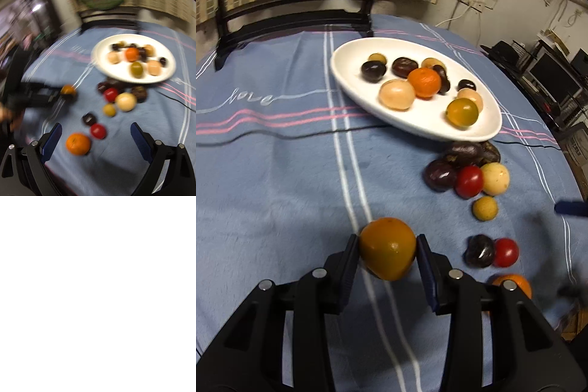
I wonder if the red tomato at pixel (469, 181) is further away from the camera than the blue tablecloth at pixel (251, 187). (yes/no) Answer: Yes.
Estimate the depth separation of the spot at (456, 234) relative to the spot at (445, 261). (Unit: centimetres) Reply in plain English. Answer: The camera's distance to the spot at (456, 234) is greater than its distance to the spot at (445, 261) by 7.0 cm.
I need to know which is nearer the camera, the pale round fruit at pixel (495, 178) or the spot at (523, 77). Reply in plain English. Answer: Of the pale round fruit at pixel (495, 178) and the spot at (523, 77), the camera is closer to the pale round fruit at pixel (495, 178).
What is the Euclidean distance between the red tomato at pixel (469, 181) and the spot at (364, 222) in centimetres? Reply in plain English. Answer: The segment joining the red tomato at pixel (469, 181) and the spot at (364, 222) has a length of 10.4 cm.
The spot at (459, 249) closer than the spot at (235, 241)? (yes/no) Answer: No.
